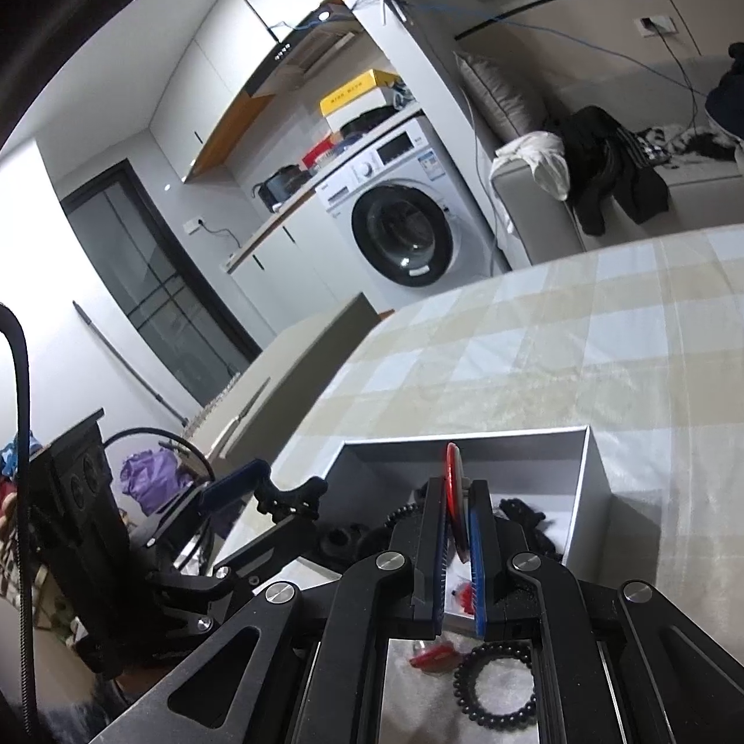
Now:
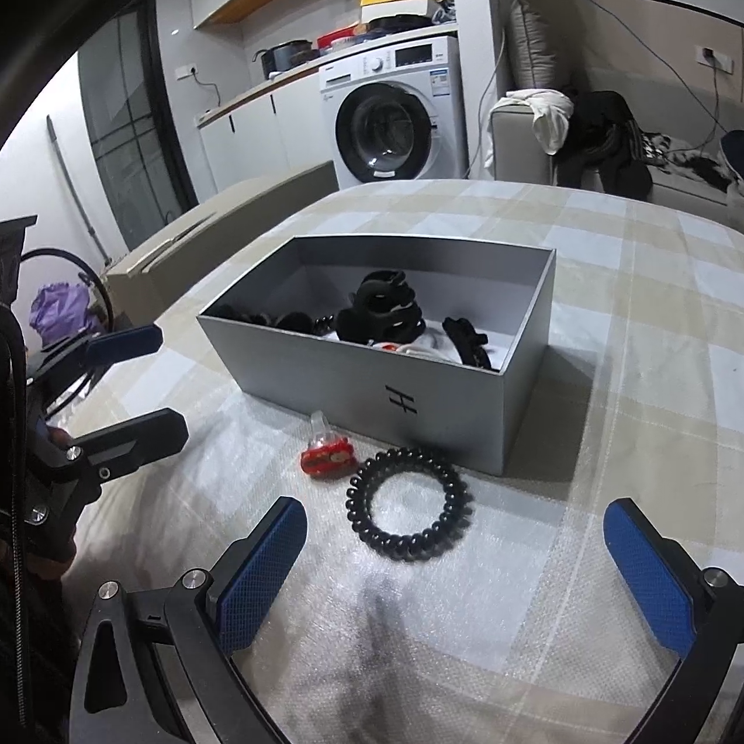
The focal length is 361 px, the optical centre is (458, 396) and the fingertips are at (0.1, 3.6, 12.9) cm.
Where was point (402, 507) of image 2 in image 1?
[500, 688]
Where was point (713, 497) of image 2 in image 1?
out of view
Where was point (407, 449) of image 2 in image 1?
[497, 643]
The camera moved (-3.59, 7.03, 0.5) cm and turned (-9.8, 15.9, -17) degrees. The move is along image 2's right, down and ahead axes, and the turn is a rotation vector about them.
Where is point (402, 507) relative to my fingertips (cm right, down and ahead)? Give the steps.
In image 1: (500, 688)
Lens distortion: too large to triangulate
Depth ≈ 15.2 cm
Right of the camera ≈ -2.5 cm
Down from the camera ≈ 4.9 cm
From the fingertips = (right, down, depth) - fingertips = (-2.5, 4.9, 15.2) - (0.1, 3.6, 12.9) = (-2.6, 1.3, 2.3) cm
Would the fingertips close on that exact spot? no
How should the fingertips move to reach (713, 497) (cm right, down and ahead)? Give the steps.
In image 1: out of view, so can't triangulate
Depth ≈ 13.6 cm
Right of the camera ≈ 12.2 cm
Down from the camera ≈ 4.8 cm
From the fingertips = (right, down, depth) - fingertips = (12.2, 4.8, 13.6) - (0.1, 3.6, 12.9) = (12.1, 1.2, 0.7) cm
Would the fingertips close on that exact spot? no
